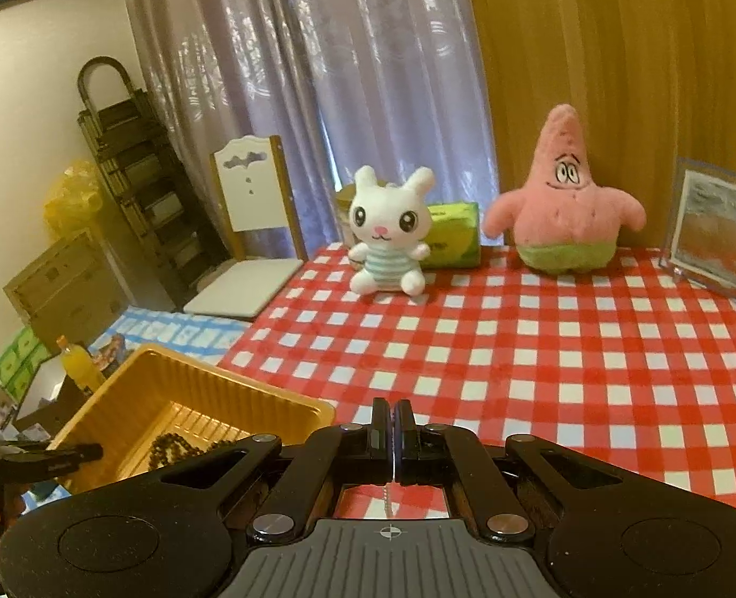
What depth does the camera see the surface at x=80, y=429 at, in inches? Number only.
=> 14.2
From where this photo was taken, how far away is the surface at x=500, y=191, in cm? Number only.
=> 62.9
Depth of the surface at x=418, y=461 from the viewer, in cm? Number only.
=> 8.8
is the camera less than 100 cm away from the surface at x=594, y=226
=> yep
